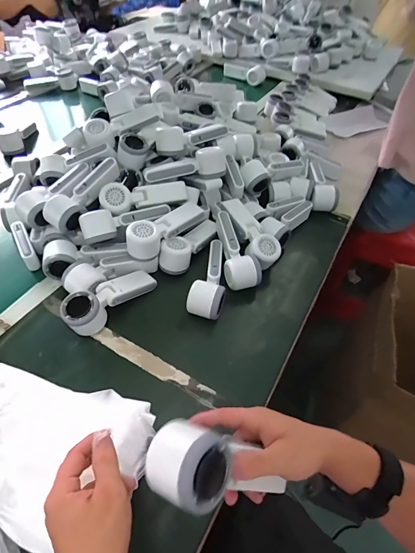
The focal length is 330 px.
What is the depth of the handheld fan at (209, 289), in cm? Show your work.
Edges: (219, 240), (198, 316)
Physical size ≈ 14.3 cm
Apparent size = √((219 − 198)² + (316 − 240)²) = 79 px
Distance from the camera = focal length × physical size ÷ apparent size = 330 × 14.3 ÷ 79 = 59.7 cm
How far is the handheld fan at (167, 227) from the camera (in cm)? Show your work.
Edges: (128, 252), (208, 212)
Physical size ≈ 16.7 cm
Apparent size = √((208 − 128)² + (252 − 212)²) = 89 px
Distance from the camera = focal length × physical size ÷ apparent size = 330 × 16.7 ÷ 89 = 61.9 cm
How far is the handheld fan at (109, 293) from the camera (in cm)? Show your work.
Edges: (69, 327), (142, 270)
Physical size ≈ 15.6 cm
Apparent size = √((142 − 69)² + (327 − 270)²) = 93 px
Distance from the camera = focal length × physical size ÷ apparent size = 330 × 15.6 ÷ 93 = 55.4 cm
